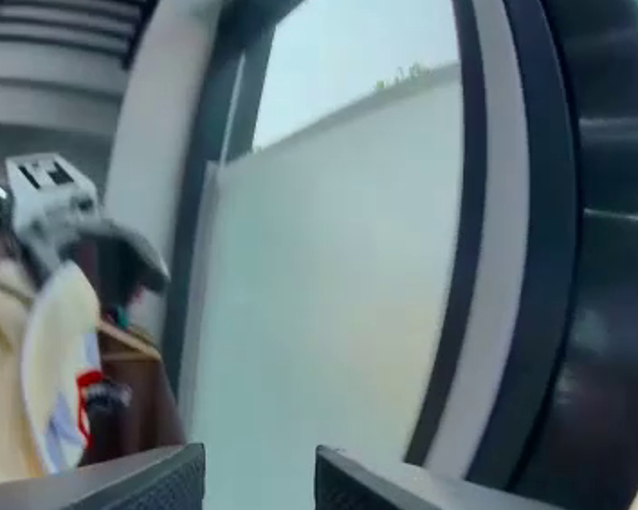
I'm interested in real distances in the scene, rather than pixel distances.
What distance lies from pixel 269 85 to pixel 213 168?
1.294 feet

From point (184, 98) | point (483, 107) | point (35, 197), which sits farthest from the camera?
point (184, 98)

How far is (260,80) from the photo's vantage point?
37.63 inches

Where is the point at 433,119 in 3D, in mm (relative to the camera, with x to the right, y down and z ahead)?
(149, -175, 346)

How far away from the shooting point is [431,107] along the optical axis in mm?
349

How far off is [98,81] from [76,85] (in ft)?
0.488

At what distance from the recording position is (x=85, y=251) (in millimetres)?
209

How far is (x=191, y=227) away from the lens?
83.7cm

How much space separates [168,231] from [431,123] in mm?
787

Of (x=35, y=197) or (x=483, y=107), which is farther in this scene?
(x=483, y=107)

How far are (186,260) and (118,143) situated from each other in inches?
17.49

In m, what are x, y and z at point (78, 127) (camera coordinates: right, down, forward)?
(-1.461, -0.920, 1.313)

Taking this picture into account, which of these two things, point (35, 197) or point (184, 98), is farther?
point (184, 98)

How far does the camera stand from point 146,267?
0.223 m

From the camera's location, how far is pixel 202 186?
2.802ft

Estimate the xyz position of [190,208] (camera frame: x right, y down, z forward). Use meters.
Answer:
(-0.411, -0.166, 0.835)

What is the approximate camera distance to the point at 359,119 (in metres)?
0.448

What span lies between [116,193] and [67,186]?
64.2 cm

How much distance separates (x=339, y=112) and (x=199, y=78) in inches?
27.34

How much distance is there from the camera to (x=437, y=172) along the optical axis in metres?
0.338

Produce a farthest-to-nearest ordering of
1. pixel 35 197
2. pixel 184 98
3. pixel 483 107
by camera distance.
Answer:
1. pixel 184 98
2. pixel 483 107
3. pixel 35 197

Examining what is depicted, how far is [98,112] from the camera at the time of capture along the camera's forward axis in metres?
1.381
